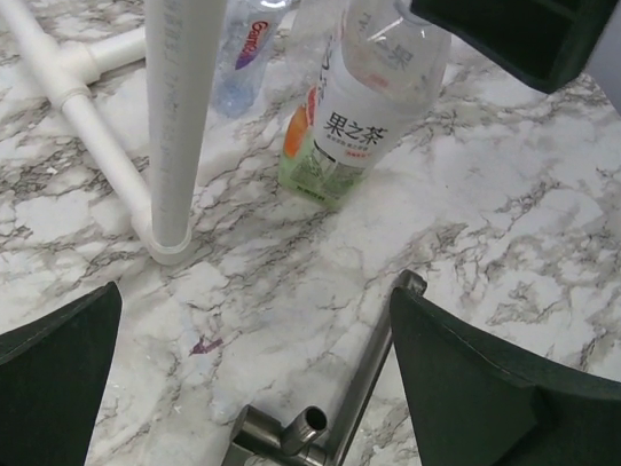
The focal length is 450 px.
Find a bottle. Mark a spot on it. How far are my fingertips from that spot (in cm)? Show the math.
Where the fingertips would meet: pixel (254, 297), depth ≈ 14.9 cm
Bottle: pixel (384, 60), depth ≈ 26.0 cm
Ahead = object depth - fingertip depth = 26.0 - 14.9 = 11.1 cm
Right of the fingertips ≈ 7.0 cm
Down from the fingertips ≈ -12.4 cm
Straight-line distance = √(ahead² + right² + down²) = √(11.1² + 7.0² + (-12.4)²) = 18.1 cm
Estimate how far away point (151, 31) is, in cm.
14.1
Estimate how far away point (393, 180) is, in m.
0.455
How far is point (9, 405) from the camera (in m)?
0.087
